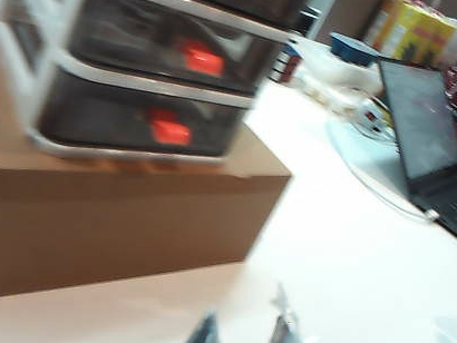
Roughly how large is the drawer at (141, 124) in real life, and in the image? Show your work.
Physical size ≈ 12.5 cm
Endpoints: (44, 103), (228, 143)
Apparent size = √((228 − 44)² + (143 − 103)²) = 188 px
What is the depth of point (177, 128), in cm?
32.0
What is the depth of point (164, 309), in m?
0.344
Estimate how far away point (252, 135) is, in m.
0.436
